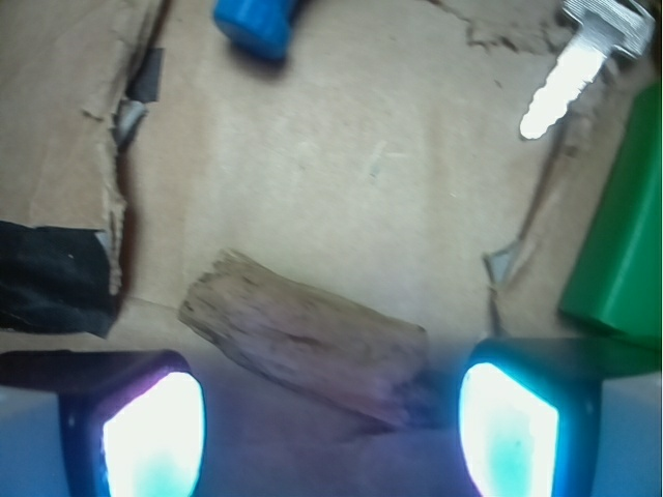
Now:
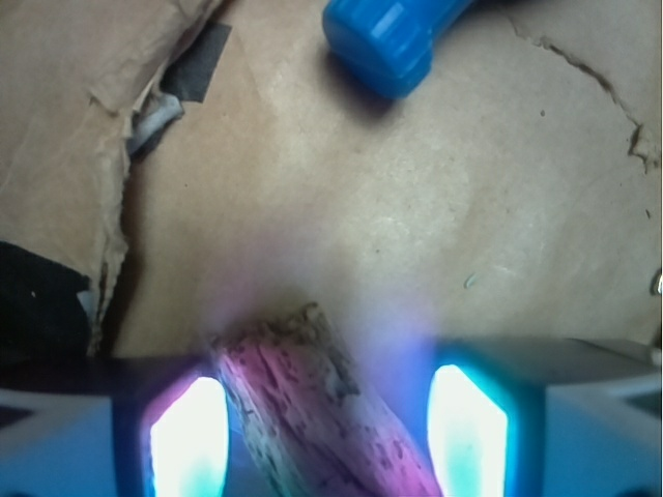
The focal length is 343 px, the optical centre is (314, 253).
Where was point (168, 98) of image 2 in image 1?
[134, 103]
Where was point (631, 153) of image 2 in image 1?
[470, 44]
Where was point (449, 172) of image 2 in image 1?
[335, 98]
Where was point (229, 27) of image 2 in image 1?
[162, 49]
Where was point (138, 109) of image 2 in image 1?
[115, 112]
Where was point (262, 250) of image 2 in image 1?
[221, 186]
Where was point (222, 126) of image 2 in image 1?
[174, 112]
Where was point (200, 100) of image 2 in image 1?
[156, 100]
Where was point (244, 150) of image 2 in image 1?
[193, 123]
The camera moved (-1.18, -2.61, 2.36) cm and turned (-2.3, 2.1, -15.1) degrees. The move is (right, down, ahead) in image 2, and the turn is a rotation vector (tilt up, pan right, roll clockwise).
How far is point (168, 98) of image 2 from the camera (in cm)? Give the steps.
Match in image 1: (134, 103)
Lens distortion: too large to triangulate
Depth by eye ≈ 5.8 cm
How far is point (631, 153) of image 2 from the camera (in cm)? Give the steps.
Match in image 1: (470, 44)
Lens distortion: too large to triangulate
Depth by eye ≈ 6.2 cm
